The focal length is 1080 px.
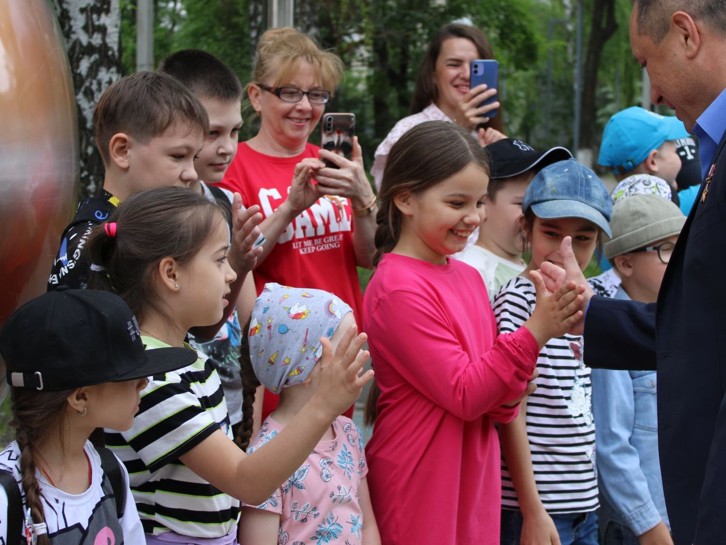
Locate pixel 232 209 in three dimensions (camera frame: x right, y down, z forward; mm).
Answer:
(-389, -188, 3228)

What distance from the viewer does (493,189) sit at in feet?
13.2

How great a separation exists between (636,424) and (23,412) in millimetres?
2327

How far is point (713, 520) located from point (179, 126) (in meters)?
1.70

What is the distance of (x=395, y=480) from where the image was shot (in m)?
3.14

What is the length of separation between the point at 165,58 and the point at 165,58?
0.03 ft

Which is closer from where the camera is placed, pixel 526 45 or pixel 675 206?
pixel 675 206

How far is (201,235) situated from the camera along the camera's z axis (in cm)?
254

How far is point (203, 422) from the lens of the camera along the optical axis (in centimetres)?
245

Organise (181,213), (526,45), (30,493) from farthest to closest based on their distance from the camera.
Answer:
(526,45), (181,213), (30,493)

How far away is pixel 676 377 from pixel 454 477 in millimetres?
976

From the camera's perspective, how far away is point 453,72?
4.83m

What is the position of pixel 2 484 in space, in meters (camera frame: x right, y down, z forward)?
(-0.68, 0.40, 2.06)

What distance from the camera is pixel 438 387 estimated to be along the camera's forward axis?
309cm

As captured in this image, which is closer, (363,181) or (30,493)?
(30,493)

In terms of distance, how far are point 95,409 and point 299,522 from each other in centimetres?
85

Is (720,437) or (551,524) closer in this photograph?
(720,437)

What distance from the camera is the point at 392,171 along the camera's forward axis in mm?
3403

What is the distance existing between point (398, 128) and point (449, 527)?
213cm

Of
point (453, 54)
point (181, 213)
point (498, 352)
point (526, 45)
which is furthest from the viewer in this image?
point (526, 45)

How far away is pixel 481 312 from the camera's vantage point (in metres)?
3.36

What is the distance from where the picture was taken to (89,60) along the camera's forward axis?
4416 millimetres

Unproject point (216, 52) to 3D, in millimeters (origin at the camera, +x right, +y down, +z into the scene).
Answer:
(-2338, -3517, 17158)
